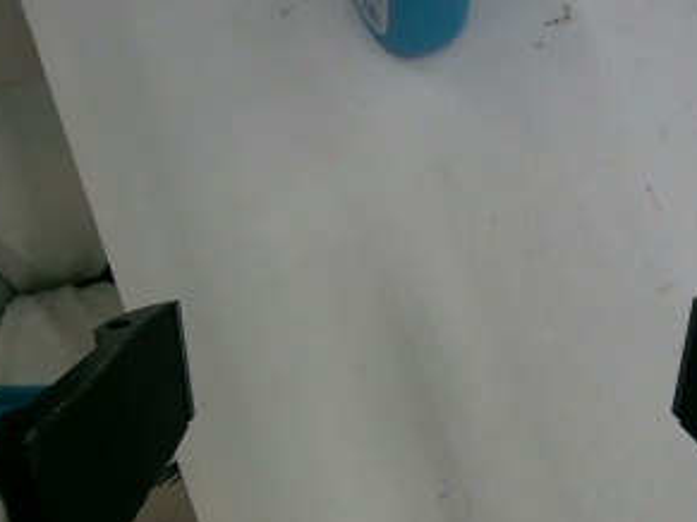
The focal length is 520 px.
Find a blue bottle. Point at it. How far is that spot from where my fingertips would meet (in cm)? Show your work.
Where the fingertips would meet: pixel (416, 317), depth ≈ 11.2 cm
Blue bottle: pixel (413, 25), depth ≈ 22.5 cm
Forward = object depth - fingertip depth = 22.5 - 11.2 = 11.3 cm
Right of the fingertips ≈ 0.8 cm
Down from the fingertips ≈ -12.0 cm
Total distance = √(forward² + right² + down²) = √(11.3² + 0.8² + (-12.0)²) = 16.5 cm
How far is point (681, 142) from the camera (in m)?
0.236
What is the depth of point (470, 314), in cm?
22.8
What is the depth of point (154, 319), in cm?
8.5
